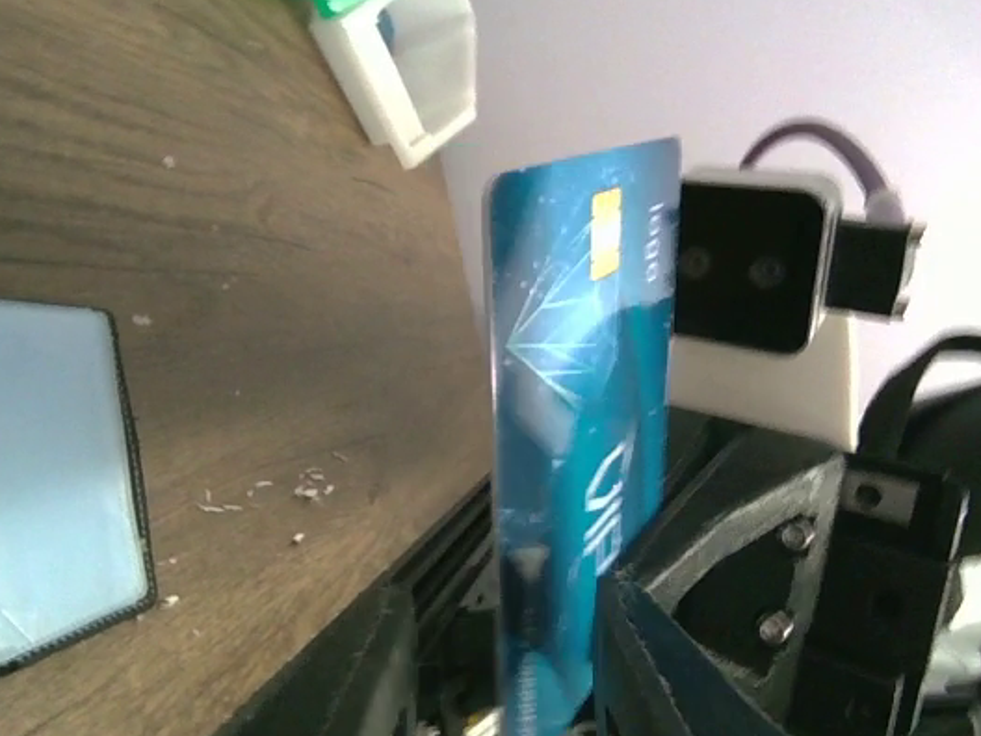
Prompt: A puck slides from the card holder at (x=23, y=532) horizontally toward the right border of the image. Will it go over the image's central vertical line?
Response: yes

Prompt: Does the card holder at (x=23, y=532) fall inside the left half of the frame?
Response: yes

